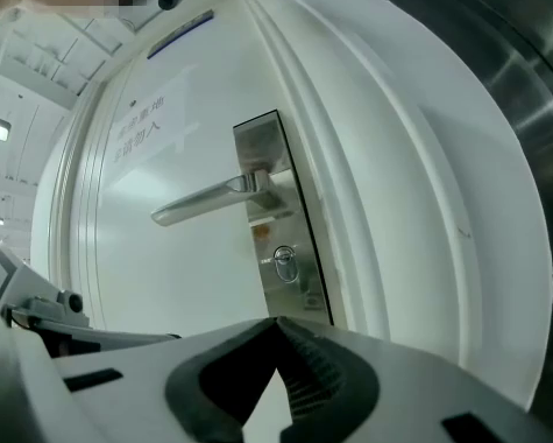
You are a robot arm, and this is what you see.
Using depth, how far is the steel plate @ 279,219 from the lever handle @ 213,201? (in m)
0.072 m.
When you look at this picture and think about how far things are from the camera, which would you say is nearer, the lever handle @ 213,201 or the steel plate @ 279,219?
The lever handle.
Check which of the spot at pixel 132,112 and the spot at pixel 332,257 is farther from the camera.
The spot at pixel 132,112.
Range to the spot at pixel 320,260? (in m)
0.177 m.
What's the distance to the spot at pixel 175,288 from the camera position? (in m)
0.230 m.
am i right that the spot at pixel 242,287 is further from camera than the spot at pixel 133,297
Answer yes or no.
No.
